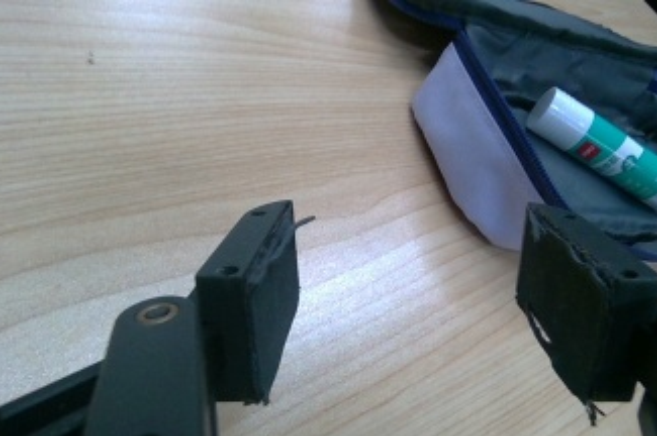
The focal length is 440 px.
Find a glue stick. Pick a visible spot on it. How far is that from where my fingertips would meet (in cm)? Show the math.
Where the fingertips would meet: at (401, 223), depth: about 10.8 cm
Glue stick: at (565, 122), depth: about 23.3 cm
Forward = object depth - fingertip depth = 23.3 - 10.8 = 12.5 cm
Right of the fingertips: about 9.3 cm
Down from the fingertips: about -6.0 cm
Distance = sqrt(forward^2 + right^2 + down^2) = sqrt(12.5^2 + 9.3^2 + (-6.0)^2) = 16.7 cm
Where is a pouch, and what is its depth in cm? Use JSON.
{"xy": [526, 49], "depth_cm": 25.2}
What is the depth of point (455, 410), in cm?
14.8
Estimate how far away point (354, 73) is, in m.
0.22
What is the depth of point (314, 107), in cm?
19.4
